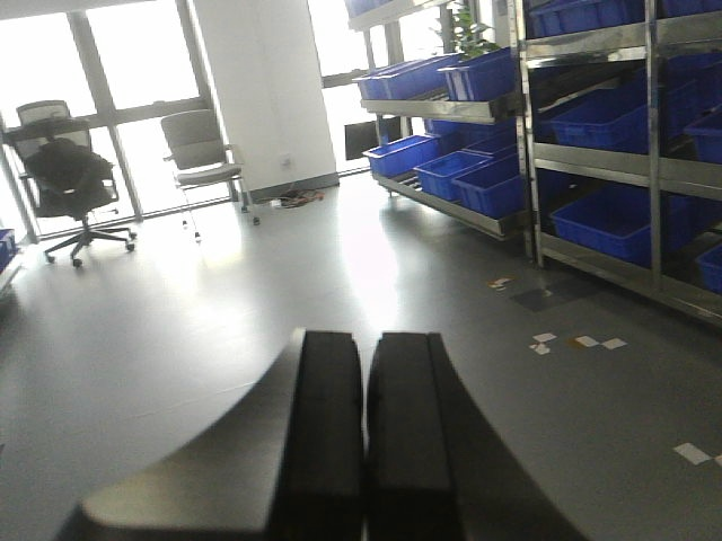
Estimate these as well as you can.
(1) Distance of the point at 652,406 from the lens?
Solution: Close to 5.0 feet.
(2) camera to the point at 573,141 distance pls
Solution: Estimated at 6.9 feet.
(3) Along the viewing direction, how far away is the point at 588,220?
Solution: 7.6 feet.
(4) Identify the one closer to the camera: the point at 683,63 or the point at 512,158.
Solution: Pretty sure it's the point at 683,63.
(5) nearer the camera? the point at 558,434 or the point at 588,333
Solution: The point at 558,434 is nearer.
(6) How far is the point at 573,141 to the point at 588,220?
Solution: 1.3 feet
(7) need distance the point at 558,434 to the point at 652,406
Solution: About 0.9 feet apart.
